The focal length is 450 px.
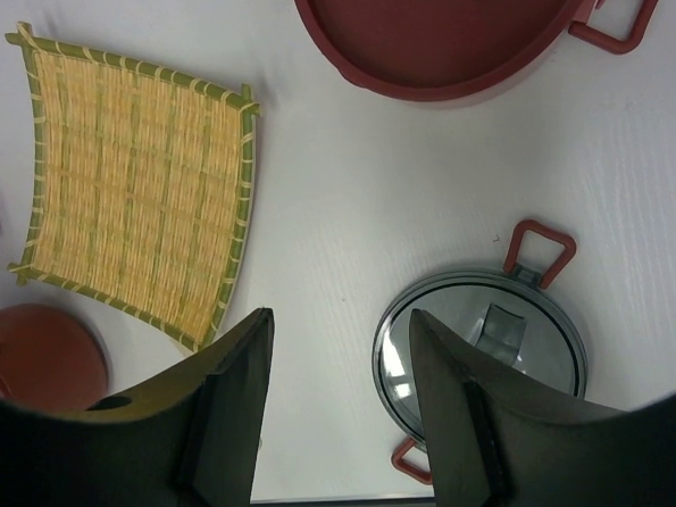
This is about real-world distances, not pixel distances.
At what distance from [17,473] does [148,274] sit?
14.55 inches

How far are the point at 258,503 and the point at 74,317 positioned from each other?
252 mm

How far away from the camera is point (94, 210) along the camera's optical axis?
38.7 cm

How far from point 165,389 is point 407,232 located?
24.1 centimetres

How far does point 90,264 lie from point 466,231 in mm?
327

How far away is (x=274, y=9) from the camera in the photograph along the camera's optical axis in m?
0.301

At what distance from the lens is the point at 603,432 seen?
0.043m

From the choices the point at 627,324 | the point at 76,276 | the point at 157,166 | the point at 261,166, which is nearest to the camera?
the point at 627,324

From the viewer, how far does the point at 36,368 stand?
1.217 ft

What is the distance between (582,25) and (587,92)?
0.036 m

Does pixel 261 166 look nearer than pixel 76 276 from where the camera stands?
Yes

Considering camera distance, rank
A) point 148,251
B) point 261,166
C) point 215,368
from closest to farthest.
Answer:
point 215,368 → point 261,166 → point 148,251

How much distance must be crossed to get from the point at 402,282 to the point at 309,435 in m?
0.163

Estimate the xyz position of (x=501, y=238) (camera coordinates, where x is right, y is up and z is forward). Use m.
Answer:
(0.106, 0.010, 0.287)

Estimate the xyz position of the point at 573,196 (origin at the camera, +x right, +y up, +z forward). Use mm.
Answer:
(143, 35, 268)

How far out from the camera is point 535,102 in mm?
263

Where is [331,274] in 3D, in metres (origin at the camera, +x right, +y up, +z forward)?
(-0.005, -0.016, 0.333)

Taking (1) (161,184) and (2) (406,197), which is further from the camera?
(1) (161,184)

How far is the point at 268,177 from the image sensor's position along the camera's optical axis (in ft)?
1.086

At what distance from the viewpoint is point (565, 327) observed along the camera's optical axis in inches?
10.78

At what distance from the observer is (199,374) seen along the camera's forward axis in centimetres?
9.1

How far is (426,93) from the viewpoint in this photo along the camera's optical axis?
0.216 metres

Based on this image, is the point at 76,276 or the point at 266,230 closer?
the point at 266,230
